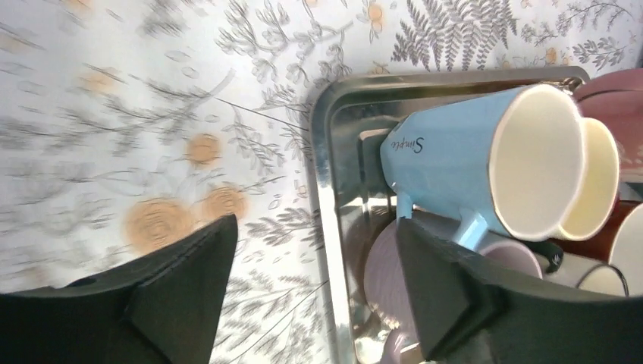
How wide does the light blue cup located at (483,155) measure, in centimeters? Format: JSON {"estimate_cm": 7.4}
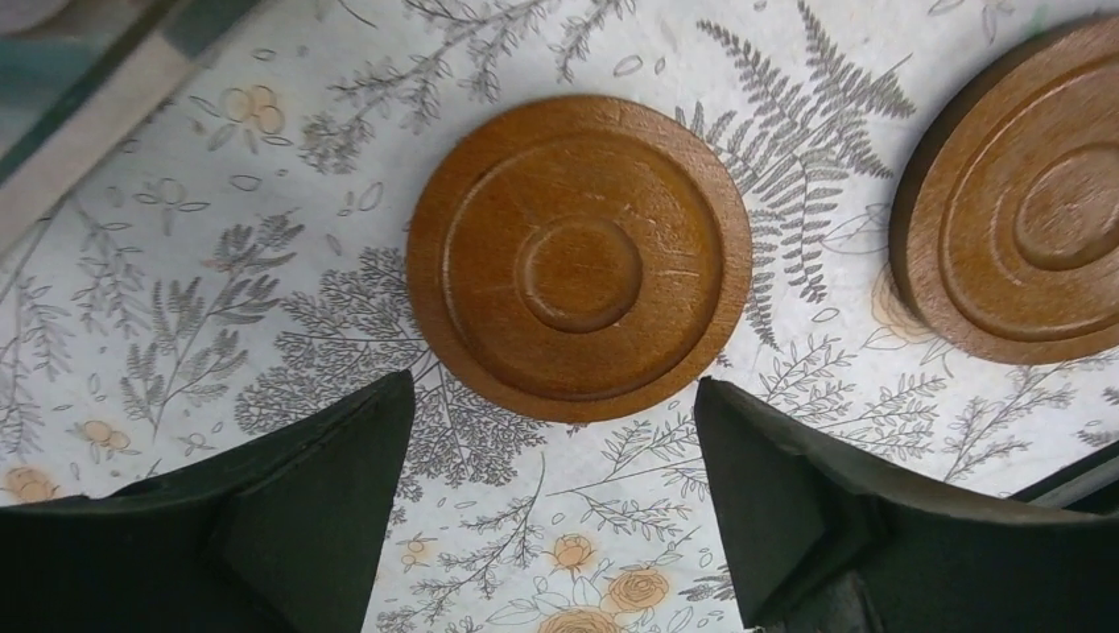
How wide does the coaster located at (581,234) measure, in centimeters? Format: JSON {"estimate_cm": 10.7}
